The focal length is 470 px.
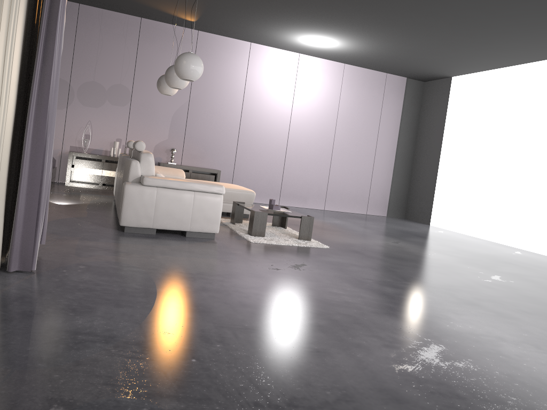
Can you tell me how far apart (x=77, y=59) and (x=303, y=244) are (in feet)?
17.6

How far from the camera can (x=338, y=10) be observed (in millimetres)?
6459

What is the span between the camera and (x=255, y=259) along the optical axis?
3.96m

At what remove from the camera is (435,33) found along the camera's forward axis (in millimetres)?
6895

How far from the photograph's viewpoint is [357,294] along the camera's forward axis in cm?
325

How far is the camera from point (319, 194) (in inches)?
378

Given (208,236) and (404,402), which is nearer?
(404,402)

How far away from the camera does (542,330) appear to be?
2977 mm

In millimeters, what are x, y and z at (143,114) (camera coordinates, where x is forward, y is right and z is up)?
(8339, -2283, 1184)

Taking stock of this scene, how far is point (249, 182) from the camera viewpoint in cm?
909

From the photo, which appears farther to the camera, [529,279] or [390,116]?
[390,116]

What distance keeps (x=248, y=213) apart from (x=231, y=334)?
4.43 meters

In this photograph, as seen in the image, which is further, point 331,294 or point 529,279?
point 529,279

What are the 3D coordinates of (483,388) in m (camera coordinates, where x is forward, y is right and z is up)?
(1.98, 0.88, -0.87)

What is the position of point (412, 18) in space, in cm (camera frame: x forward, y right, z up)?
(637, 187, 220)

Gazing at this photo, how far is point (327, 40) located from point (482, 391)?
6882 mm

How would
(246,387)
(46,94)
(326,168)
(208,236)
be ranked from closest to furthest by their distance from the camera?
(246,387) < (46,94) < (208,236) < (326,168)

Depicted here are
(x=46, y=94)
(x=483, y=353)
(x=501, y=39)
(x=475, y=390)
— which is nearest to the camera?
(x=475, y=390)

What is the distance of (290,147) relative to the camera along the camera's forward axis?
30.6 feet

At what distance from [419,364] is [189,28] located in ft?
24.9

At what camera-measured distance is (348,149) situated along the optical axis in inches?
384

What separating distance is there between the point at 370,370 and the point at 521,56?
7.03 metres

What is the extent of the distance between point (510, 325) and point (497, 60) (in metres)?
6.06
